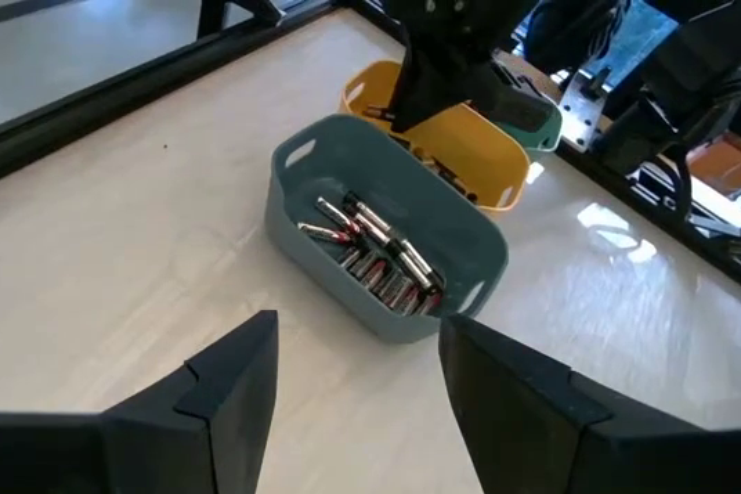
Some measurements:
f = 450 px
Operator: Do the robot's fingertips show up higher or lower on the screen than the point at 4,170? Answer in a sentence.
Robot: The robot's fingertips are lower in the 2D image.
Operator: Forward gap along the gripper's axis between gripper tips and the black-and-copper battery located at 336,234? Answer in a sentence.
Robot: To be level with the black-and-copper battery located at 336,234, the gripper must still advance 20.9 cm.
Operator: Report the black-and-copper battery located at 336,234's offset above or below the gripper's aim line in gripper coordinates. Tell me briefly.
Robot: It's 4.1 cm down.
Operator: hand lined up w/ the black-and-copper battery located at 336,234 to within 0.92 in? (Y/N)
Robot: N
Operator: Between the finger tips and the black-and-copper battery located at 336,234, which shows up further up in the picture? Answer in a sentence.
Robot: In the picture, the black-and-copper battery located at 336,234 appears further up.
